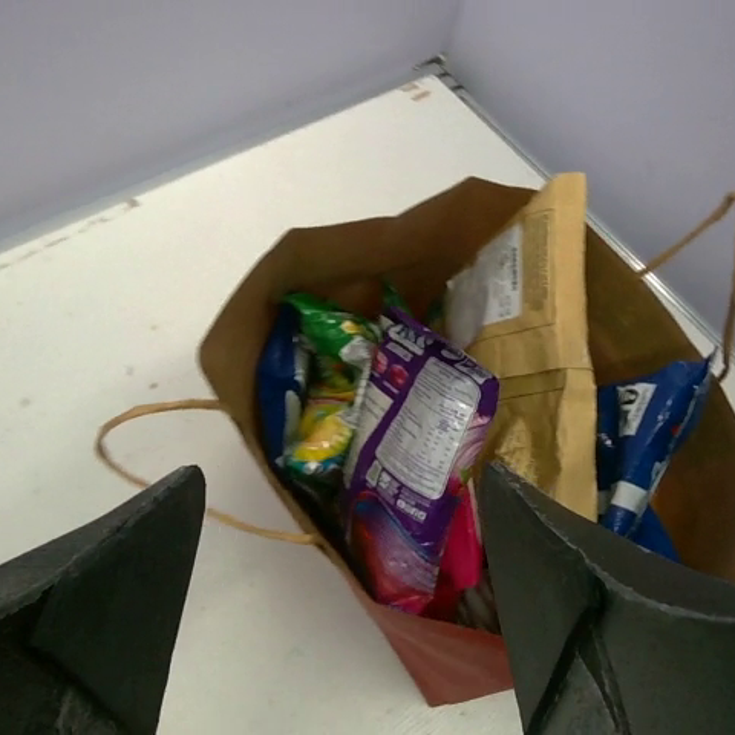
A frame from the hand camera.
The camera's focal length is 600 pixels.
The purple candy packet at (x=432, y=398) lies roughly 6.3 in from the fingertips.
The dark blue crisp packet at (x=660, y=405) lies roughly 8.4 in from the fingertips.
